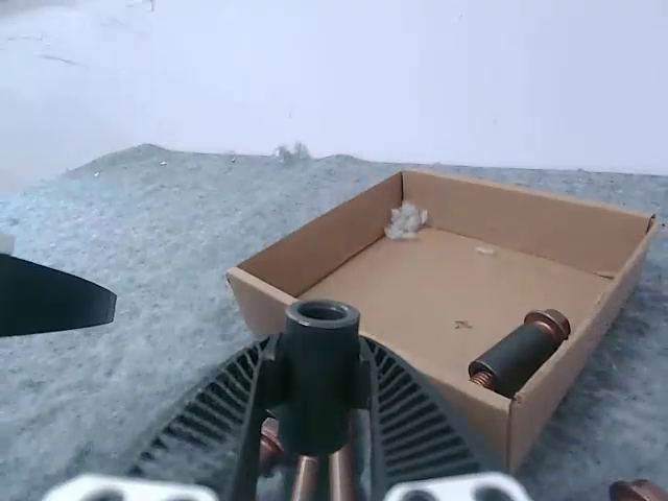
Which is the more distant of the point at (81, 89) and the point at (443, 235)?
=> point at (81, 89)
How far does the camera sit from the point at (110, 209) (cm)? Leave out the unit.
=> 48.1
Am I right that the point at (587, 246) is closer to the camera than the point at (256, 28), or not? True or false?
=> true
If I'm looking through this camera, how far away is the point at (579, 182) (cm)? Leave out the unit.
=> 37.4
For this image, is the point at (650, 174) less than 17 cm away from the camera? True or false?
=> false
